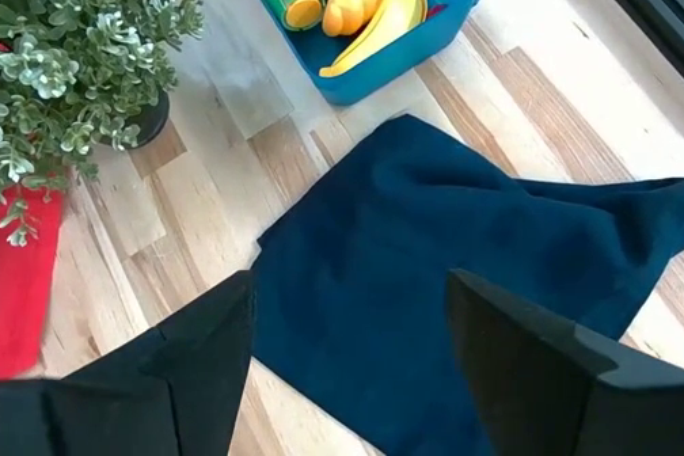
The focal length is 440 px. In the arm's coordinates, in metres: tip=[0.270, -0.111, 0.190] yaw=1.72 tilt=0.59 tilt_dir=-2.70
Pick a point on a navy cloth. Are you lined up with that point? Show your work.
Navy cloth: pixel (415, 212)
Going straight down, the gripper lands at: (385, 298)
Offset right in the image ≈ 0.021 m
Offset up in the image ≈ 0.053 m
Image right, in the arm's axes = (cos(yaw), sin(yaw)) = (cos(1.72), sin(1.72)) = (-0.149, 0.989)
Image up, in the arm's axes = (-sin(yaw), cos(yaw)) = (-0.989, -0.149)
Move = offset right * image right + offset up * image up = 0.021 * (-0.149, 0.989) + 0.053 * (-0.989, -0.149) = (-0.056, 0.013) m
Target = tip + move = (0.270, -0.111) + (-0.056, 0.013) = (0.214, -0.098) m
Distance to move = sqrt((-0.056)^2 + 0.013^2) = 0.057 m
Lined up (within 0.02 m)? 0.057 >= 0.02, so no
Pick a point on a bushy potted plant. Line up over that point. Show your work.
Bushy potted plant: pixel (23, 71)
Going straight down, the gripper lands at: (385, 298)
Offset right in the image ≈ -0.139 m
Offset up in the image ≈ 0.090 m
Image right, in the arm's axes = (cos(yaw), sin(yaw)) = (cos(1.72), sin(1.72)) = (-0.149, 0.989)
Image up, in the arm's axes = (-sin(yaw), cos(yaw)) = (-0.989, -0.149)
Move = offset right * image right + offset up * image up = -0.139 * (-0.149, 0.989) + 0.090 * (-0.989, -0.149) = (-0.068, -0.151) m
Target = tip + move = (0.270, -0.111) + (-0.068, -0.151) = (0.202, -0.262) m
Distance to move = sqrt((-0.068)^2 + (-0.151)^2) = 0.166 m
Lined up before moving (within 0.02 m)? 0.166 >= 0.02, so no
